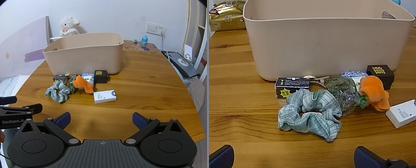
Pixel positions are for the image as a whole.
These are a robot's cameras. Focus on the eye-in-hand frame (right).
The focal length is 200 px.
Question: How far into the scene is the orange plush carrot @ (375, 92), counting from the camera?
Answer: 24.2 cm.

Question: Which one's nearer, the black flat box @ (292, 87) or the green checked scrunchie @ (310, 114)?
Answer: The green checked scrunchie.

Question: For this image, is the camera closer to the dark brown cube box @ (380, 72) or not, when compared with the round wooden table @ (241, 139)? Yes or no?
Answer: No.

